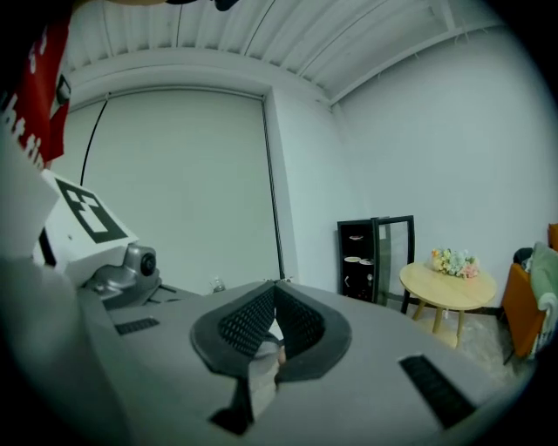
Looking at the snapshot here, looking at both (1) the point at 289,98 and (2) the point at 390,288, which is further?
(1) the point at 289,98

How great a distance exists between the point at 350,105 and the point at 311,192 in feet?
4.91

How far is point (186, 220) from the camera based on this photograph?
89.7cm

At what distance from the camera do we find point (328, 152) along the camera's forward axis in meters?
1.39

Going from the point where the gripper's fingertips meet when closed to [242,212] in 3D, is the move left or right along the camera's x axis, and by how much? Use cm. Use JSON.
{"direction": "left", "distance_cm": 29.6}

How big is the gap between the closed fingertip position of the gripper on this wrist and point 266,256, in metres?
1.14

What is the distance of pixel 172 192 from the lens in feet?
2.80

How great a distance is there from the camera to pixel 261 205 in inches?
47.75

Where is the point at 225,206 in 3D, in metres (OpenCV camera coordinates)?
(-0.436, -0.119, 1.053)

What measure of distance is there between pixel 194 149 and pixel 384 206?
6.534 ft

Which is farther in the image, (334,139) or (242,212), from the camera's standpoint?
(334,139)

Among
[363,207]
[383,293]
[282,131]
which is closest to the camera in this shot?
[383,293]

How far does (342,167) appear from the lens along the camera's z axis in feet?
4.93

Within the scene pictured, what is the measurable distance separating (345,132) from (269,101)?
1.08 metres

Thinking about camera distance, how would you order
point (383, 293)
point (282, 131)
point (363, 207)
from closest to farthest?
point (383, 293)
point (282, 131)
point (363, 207)

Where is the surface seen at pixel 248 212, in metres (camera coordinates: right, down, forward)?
(-0.254, -0.064, 1.148)

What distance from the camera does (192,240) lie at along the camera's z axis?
0.91 metres

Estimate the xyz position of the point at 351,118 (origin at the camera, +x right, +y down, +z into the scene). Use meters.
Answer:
(1.001, -1.382, 1.374)

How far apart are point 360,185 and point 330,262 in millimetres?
1023

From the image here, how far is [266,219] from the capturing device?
122.6 centimetres

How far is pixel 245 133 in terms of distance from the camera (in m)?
1.16

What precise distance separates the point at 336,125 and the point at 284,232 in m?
1.74

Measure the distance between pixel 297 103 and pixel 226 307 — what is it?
6.110 ft

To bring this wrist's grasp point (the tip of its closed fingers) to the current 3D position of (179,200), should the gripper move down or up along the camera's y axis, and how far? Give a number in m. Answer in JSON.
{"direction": "up", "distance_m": 0.204}

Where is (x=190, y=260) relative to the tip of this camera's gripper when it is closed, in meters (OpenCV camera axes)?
(-0.665, 0.262, 0.779)

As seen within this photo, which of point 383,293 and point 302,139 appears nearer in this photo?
point 383,293

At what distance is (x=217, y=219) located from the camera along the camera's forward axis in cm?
101.7
